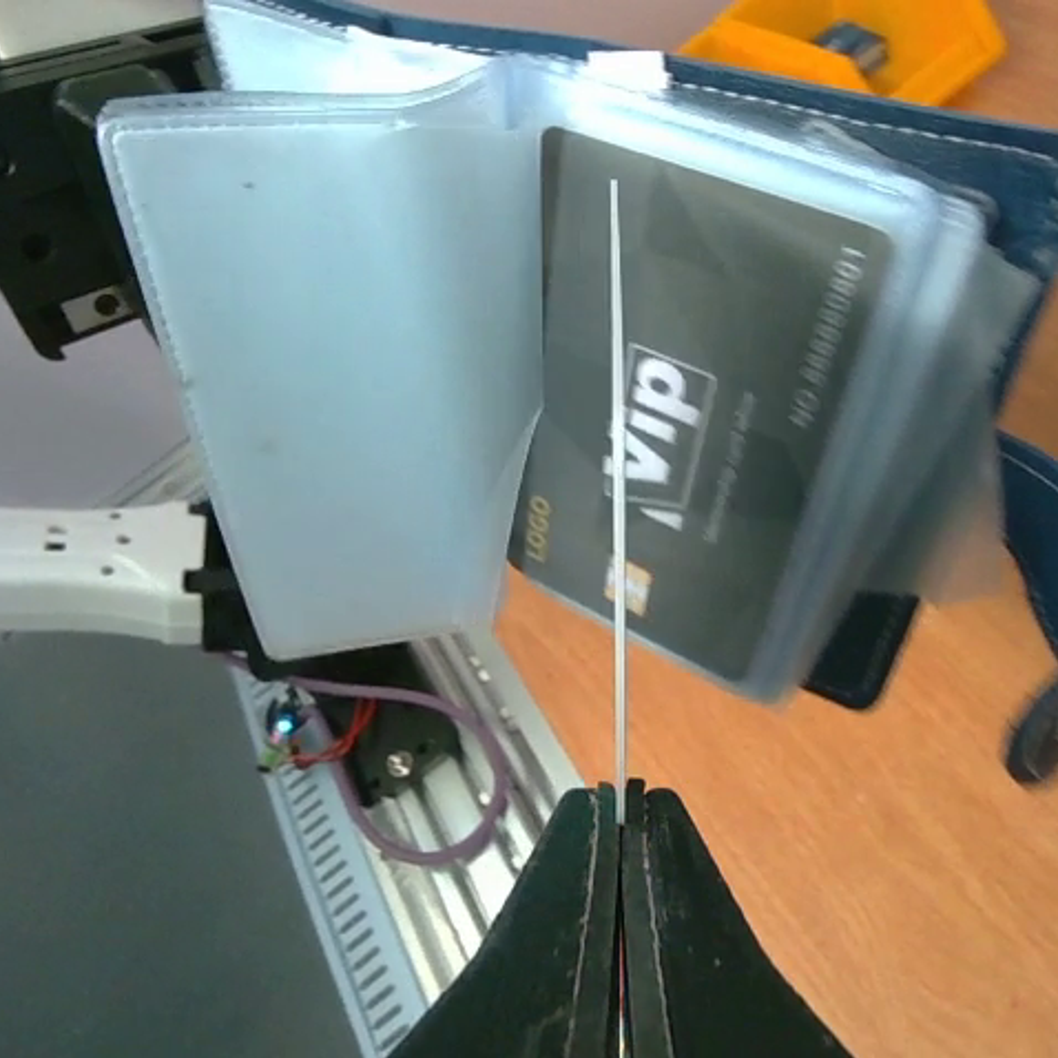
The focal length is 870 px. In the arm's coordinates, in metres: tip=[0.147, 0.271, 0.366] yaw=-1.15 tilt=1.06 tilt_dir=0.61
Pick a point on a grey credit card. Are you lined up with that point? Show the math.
Grey credit card: at (749, 286)
Spot straight below the gripper: (619, 833)
Offset right in the picture ≈ 0.023 m
Offset up in the picture ≈ 0.069 m
Picture right, in the arm's axes = (cos(yaw), sin(yaw)) = (cos(-1.15), sin(-1.15)) = (0.408, -0.913)
Picture up, in the arm's axes = (-sin(yaw), cos(yaw)) = (0.913, 0.408)
Move = offset right × picture right + offset up × picture up = 0.023 × (0.408, -0.913) + 0.069 × (0.913, 0.408) = (0.072, 0.007) m
New position = tip + move = (0.147, 0.271) + (0.072, 0.007) = (0.219, 0.278) m
Length of the move = √(0.072² + 0.007²) = 0.072 m
Lined up (within 0.02 m)? 0.072 ≥ 0.02, so no
